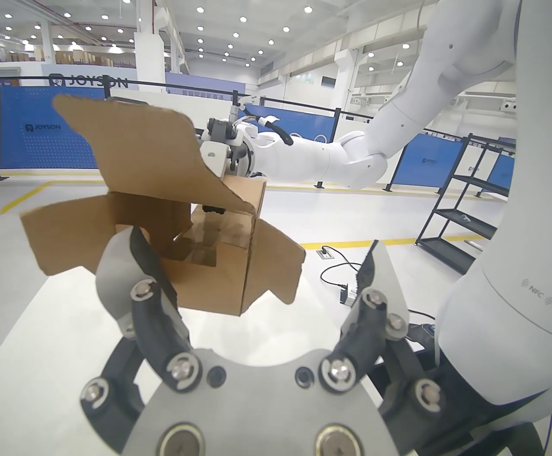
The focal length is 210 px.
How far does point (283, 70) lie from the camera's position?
213.28 inches

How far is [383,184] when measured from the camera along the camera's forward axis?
3719 millimetres

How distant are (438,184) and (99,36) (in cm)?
754.3

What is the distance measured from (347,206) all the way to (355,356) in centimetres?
297.9

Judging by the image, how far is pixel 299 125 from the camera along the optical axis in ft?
9.466

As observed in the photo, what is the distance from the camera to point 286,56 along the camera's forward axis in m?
5.375

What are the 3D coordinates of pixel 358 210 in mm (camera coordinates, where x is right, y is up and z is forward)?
(1255, 280, 2722)

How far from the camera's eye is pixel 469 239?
231.8 centimetres

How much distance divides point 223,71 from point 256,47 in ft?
3.493

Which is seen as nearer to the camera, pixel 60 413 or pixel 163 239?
pixel 163 239

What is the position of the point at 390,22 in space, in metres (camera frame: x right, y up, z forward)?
(2.490, 4.080, 3.651)

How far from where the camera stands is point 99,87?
213.0cm

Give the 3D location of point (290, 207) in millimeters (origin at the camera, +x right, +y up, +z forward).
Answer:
(327, 299, 2576)

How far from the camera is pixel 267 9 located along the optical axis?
13.261ft

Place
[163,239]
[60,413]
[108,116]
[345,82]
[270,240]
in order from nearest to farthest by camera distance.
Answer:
[108,116], [270,240], [163,239], [60,413], [345,82]

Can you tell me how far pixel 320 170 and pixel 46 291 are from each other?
0.607 m

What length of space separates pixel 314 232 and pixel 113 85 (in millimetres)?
2739

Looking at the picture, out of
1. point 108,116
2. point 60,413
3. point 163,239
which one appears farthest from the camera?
point 60,413

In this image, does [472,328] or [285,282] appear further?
[472,328]

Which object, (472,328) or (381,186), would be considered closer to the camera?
(472,328)

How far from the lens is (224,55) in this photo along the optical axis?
528.0 centimetres

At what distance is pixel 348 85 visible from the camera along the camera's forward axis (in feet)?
15.368

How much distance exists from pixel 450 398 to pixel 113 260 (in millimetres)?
897
